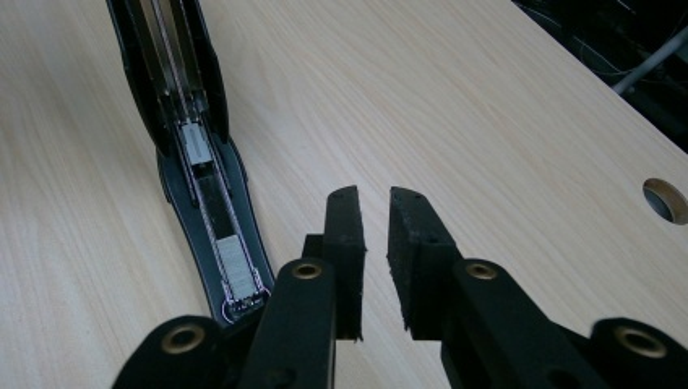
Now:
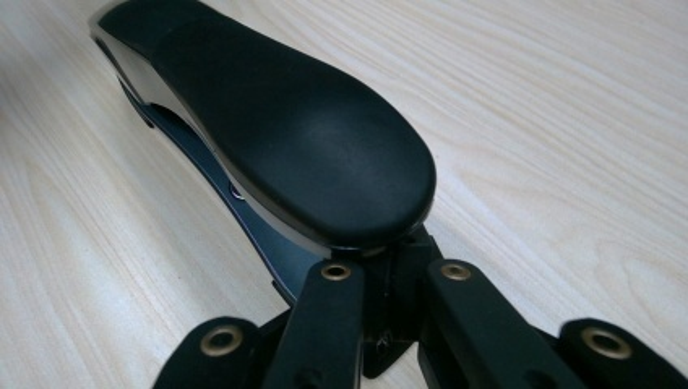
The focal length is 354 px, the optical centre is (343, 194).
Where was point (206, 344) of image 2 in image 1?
on the gripper
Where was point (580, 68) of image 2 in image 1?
[544, 244]
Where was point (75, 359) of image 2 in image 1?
out of view
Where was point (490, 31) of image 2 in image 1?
[484, 188]
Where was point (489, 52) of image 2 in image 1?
[479, 209]
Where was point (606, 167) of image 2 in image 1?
hidden
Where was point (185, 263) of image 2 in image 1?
hidden
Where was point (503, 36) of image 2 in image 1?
[493, 196]
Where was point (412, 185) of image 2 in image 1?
moved
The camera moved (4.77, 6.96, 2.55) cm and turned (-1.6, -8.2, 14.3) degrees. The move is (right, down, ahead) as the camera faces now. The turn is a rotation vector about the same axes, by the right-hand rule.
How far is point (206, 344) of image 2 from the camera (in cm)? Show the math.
Same point in image 1: it moves with the camera, so can't triangulate
Estimated depth ≈ 5.8 cm
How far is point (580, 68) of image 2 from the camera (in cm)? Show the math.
Same point in image 1: (544, 244)
Lens distortion: small
Without the rotation = (544, 244) rotated by (1.6, 8.2, -14.3) degrees = (622, 176)
Parallax in y = 176 − 68 = 108 px
Pixels from centre = 176 − 194 = -18 px
Depth = (focal length × move down − pixels from centre × move ahead) ÷ parallax = (354 × 6.96 − (-18) × 2.55) ÷ 108 = (2463.84 − (-45.9)) ÷ 108 = 2509.74 ÷ 108 = 23.2 cm
